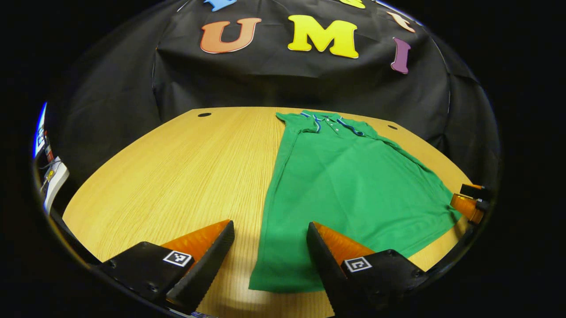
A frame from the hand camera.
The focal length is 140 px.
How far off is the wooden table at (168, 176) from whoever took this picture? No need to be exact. Looks like 19 centimetres.
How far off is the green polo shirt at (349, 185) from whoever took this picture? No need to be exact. Looks like 19 centimetres.
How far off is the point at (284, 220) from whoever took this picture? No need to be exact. Looks like 14 centimetres.
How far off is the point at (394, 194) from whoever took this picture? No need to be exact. Looks like 17 centimetres.
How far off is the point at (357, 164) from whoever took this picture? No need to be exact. Looks like 23 centimetres.
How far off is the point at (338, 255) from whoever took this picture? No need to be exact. Looks like 7 centimetres.
